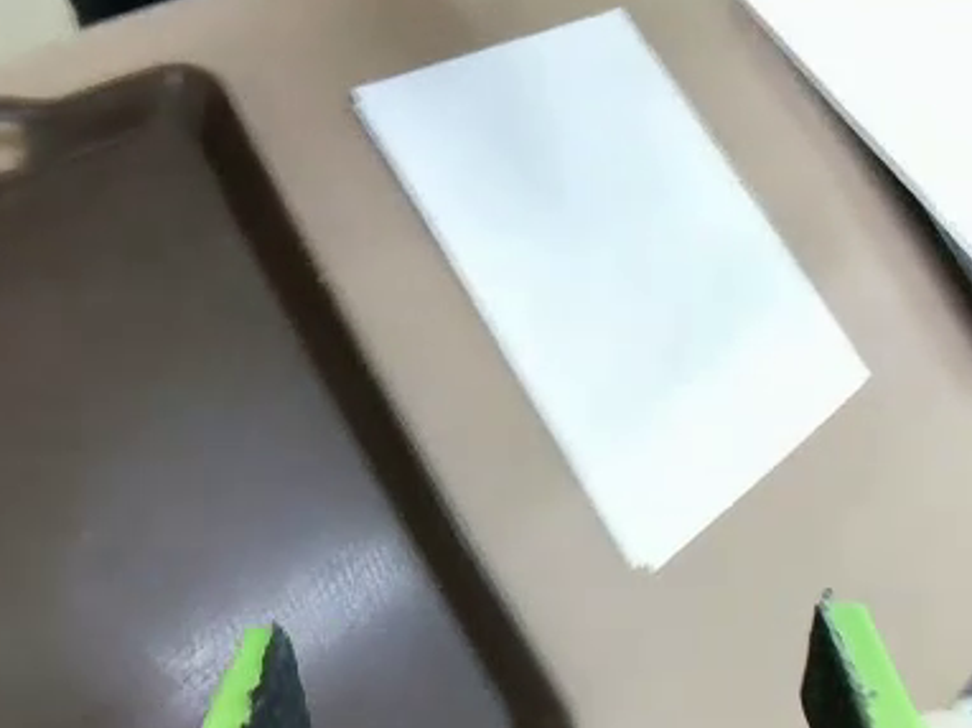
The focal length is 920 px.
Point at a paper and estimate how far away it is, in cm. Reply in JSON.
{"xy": [662, 329], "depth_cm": 51.7}
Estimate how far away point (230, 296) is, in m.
0.416
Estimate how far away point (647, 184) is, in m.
0.550
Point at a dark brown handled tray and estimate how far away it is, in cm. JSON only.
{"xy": [67, 434], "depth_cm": 36.4}
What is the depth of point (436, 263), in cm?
47.3
